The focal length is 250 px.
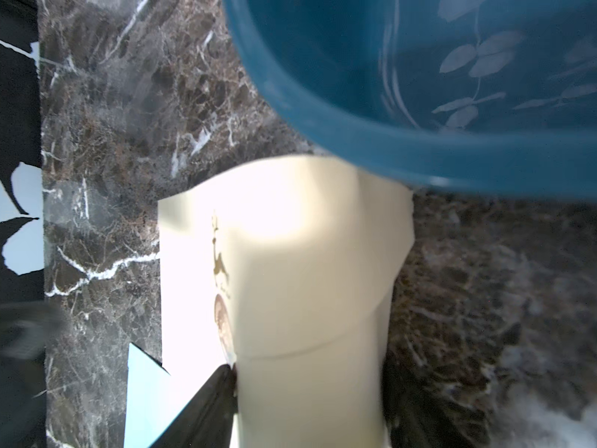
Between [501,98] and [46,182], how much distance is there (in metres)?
0.45

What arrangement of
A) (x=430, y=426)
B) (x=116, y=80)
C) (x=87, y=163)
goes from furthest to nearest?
(x=87, y=163)
(x=116, y=80)
(x=430, y=426)

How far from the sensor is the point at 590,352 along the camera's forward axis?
0.07 m

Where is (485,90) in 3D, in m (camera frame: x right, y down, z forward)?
(0.061, -0.040, 0.080)

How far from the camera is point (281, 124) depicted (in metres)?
0.12

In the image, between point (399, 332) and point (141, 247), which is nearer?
point (399, 332)

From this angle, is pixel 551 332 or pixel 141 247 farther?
pixel 141 247

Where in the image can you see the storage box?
(457, 171)

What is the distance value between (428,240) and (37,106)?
50.2cm

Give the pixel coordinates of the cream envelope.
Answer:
[302, 263]

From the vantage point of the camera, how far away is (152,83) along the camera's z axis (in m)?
0.19

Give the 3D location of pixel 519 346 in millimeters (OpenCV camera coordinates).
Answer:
(69, 35, 74)

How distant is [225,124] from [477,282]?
0.462 feet

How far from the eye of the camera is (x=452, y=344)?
3.31 inches

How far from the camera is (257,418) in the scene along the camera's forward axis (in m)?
0.08

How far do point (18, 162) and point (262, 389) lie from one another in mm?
456

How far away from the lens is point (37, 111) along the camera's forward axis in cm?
35.5

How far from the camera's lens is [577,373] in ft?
0.22

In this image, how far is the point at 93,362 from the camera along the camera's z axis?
0.811ft
